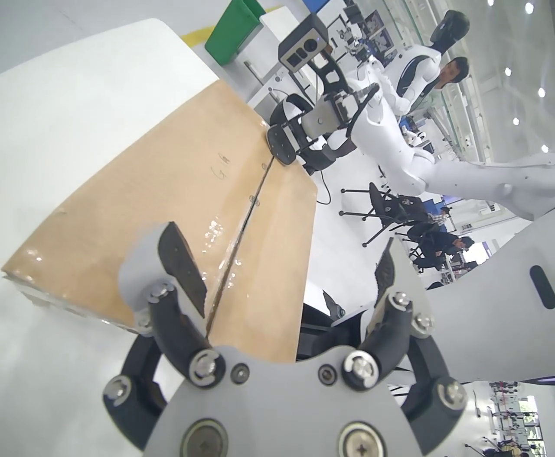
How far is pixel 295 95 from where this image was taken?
1.773 metres

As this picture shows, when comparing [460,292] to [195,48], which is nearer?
[460,292]

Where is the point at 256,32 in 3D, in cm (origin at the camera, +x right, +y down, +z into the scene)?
(-21.2, -148.1, 149.0)

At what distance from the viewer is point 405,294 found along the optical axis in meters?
0.086

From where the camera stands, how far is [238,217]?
8.68 inches

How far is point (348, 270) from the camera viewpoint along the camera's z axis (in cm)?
219.1

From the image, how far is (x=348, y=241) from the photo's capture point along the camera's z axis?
93.78 inches

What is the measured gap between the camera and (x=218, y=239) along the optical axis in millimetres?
192

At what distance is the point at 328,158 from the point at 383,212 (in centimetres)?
98.3

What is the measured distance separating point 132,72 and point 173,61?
12.9 centimetres

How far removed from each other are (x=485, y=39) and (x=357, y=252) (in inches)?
238.01

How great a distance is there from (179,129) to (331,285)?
1878mm

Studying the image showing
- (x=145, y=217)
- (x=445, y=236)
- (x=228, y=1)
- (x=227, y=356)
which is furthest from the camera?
(x=445, y=236)

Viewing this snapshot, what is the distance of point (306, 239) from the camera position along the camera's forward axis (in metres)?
0.307

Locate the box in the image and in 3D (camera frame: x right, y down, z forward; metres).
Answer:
[173,181], at (-0.097, -0.041, 0.179)

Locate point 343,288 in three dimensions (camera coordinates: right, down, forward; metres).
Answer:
(0.581, 0.589, 2.016)

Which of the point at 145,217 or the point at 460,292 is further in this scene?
the point at 460,292

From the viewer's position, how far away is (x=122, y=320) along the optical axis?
0.123 metres
